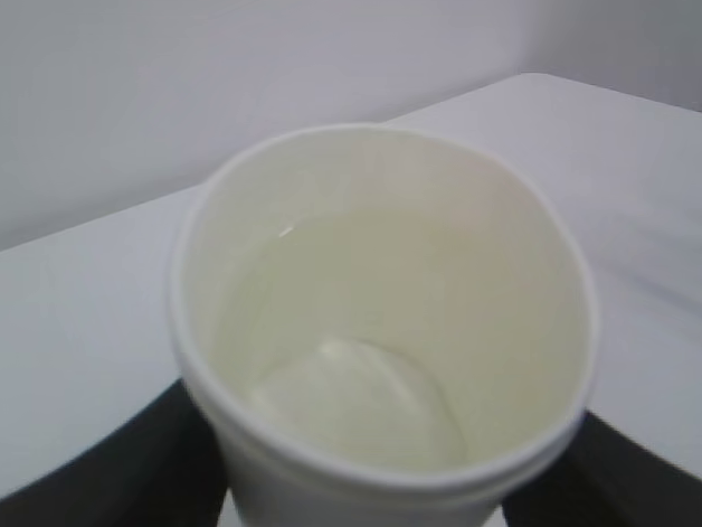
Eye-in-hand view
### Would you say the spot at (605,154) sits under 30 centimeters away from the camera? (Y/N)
N

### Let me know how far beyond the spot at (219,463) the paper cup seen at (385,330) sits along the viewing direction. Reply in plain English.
The paper cup seen at (385,330) is 3.3 centimeters farther back.

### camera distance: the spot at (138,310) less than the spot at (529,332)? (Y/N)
N

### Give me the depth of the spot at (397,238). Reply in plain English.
Roughly 12.5 centimeters.

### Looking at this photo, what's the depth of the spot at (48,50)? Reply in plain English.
31.4 centimeters.

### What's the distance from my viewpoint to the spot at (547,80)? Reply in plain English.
Depth: 65.0 centimeters.

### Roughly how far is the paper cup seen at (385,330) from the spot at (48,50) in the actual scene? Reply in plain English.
I get 28.7 centimeters.

